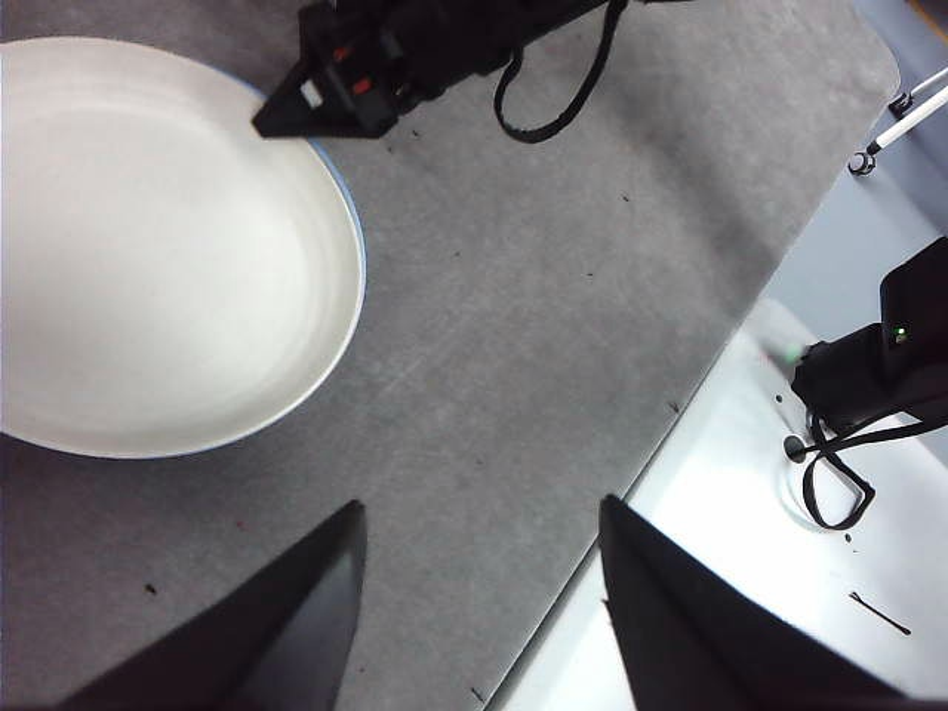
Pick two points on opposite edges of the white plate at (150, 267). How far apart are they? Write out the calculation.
True span: about 18.2 cm
Edges: (182, 58), (182, 454)
Span in pixels = 454 - 58 = 396 px
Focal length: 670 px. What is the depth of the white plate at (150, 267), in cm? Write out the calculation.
Depth = focal length * true span / span in pixels = 670 * 18.2 / 396 = 30.8 cm
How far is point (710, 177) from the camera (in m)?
0.553
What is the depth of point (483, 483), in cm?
37.1
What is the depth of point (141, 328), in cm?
29.9
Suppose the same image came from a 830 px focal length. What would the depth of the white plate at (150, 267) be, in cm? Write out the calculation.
Depth = focal length * true span / span in pixels = 830 * 18.2 / 396 = 38.1 cm
